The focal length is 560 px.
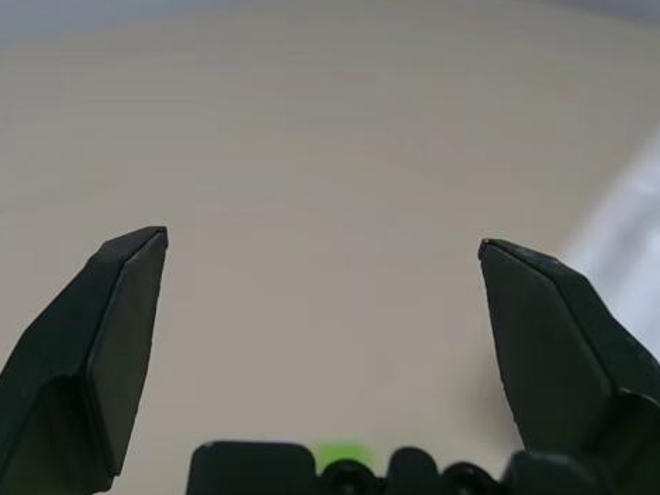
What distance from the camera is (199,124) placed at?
1.860 feet

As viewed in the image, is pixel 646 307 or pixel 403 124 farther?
pixel 403 124

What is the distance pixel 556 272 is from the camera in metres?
0.10

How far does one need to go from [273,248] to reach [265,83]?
1.110 ft

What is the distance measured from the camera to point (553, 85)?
0.62 meters

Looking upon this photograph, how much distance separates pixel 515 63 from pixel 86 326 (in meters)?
0.69

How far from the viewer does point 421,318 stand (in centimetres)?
32.3

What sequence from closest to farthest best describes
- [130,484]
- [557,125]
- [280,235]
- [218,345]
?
[130,484]
[218,345]
[280,235]
[557,125]

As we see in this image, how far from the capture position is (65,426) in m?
0.08

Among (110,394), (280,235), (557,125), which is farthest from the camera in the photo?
(557,125)

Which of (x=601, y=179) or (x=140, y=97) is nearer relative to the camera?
(x=601, y=179)

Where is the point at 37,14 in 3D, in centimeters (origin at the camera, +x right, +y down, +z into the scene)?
(-40.0, -31.9, 72.0)

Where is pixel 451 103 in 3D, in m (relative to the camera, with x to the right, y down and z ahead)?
(0.126, -0.151, 0.589)

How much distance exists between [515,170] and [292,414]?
296mm

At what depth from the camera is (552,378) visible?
9.5 cm

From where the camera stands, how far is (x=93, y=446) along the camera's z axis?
83 mm

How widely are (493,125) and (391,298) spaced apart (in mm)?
277

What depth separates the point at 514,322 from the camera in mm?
110

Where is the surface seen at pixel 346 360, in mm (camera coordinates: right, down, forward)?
(9, 60, 298)

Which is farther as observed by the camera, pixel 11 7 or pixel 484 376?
pixel 11 7

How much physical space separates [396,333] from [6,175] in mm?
393

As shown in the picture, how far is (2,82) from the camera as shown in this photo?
67.1 cm

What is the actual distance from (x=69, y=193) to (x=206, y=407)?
0.27m
